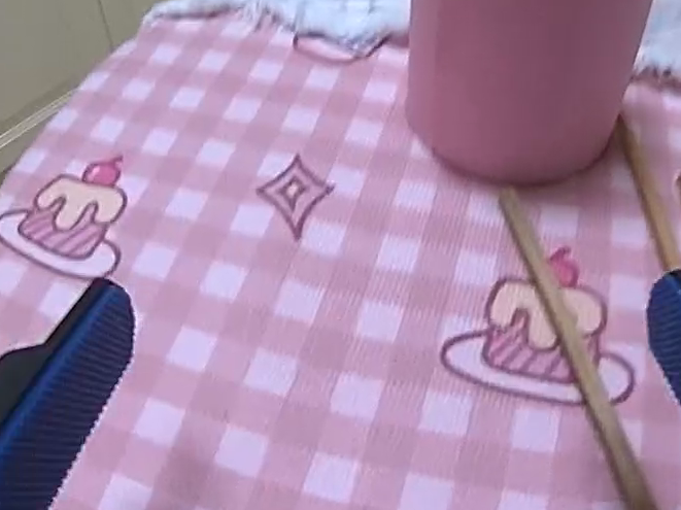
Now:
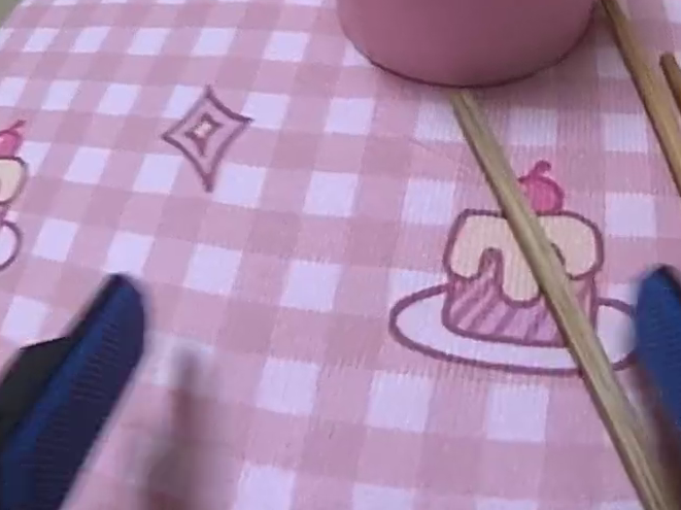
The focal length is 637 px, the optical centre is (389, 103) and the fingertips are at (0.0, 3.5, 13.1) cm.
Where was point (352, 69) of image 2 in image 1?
[418, 158]
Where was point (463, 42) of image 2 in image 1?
[514, 149]
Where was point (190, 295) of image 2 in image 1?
[279, 318]
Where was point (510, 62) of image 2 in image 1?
[547, 167]
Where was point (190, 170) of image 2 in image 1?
[281, 220]
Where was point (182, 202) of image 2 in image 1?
[274, 245]
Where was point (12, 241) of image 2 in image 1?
[111, 257]
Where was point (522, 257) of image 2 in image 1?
[545, 316]
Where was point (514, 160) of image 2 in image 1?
[543, 243]
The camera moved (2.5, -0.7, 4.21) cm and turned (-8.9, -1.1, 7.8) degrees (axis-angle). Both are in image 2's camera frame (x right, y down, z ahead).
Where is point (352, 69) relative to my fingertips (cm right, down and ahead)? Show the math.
Same point in image 1: (418, 158)
Lens distortion: small
With the camera's turn undone = (418, 158) rotated by (8.9, 1.1, -7.8) degrees = (431, 54)
Parallax in x = 431 - 352 = 79 px
Pixels from centre = 431 - 389 = 42 px
Depth = (focal length * move right - pixels from centre * move ahead) / parallax = (637 * 2.5 - 42 * 4.21) / 79 = (1592.5 - 176.82) / 79 = 1415.68 / 79 = 17.9 cm
Right of the camera = (x - centre x) * depth / focal length = (352 - 389) * 17.9 / 637 = -1.0 cm
Down from the camera = (y - centre y) * depth / focal length = (69 - 103) * 17.9 / 637 = -1.0 cm
From the fingertips = (right, down, depth) - fingertips = (-1.0, -1.0, 17.9) - (0.0, 3.5, 13.1) = (-1.0, -4.5, 4.8) cm
Between the fingers? no
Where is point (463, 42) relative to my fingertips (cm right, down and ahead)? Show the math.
Same point in image 1: (514, 149)
Lens distortion: small
With the camera's turn undone = (514, 149) rotated by (8.9, 1.1, -7.8) degrees = (525, 32)
Parallax in x = 525 - 463 = 62 px
Pixels from centre = 525 - 389 = 136 px
Depth = (focal length * move right - pixels from centre * move ahead) / parallax = (637 * 2.5 - 136 * 4.21) / 62 = (1592.5 - 572.56) / 62 = 1019.94 / 62 = 16.5 cm
Right of the camera = (x - centre x) * depth / focal length = (463 - 389) * 16.5 / 637 = 1.9 cm
Down from the camera = (y - centre y) * depth / focal length = (42 - 103) * 16.5 / 637 = -1.6 cm
From the fingertips = (right, down, depth) - fingertips = (1.9, -1.6, 16.5) - (0.0, 3.5, 13.1) = (1.9, -5.1, 3.4) cm
Between the fingers? no
